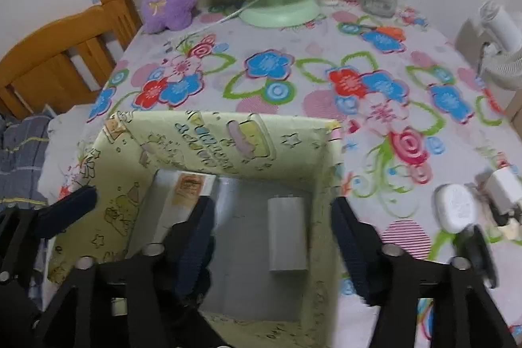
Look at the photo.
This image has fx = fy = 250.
> Viewed from the camera, which direction does the purple plush move if it trades places with the white charger block near [285, 212]: right or left?
Right
> A laser rangefinder at the camera fires one pulse that strikes both the white charger block near [285, 212] and the purple plush. Does the reflection off the white charger block near [285, 212] come back later?
No
> Which direction, right or left, in the image should the white charger block near [285, 212] be carried to place it onto the purple plush?
Left
> If the photo is cropped starting at the upper edge, would the purple plush be removed before the white charger block near [285, 212]?
Yes
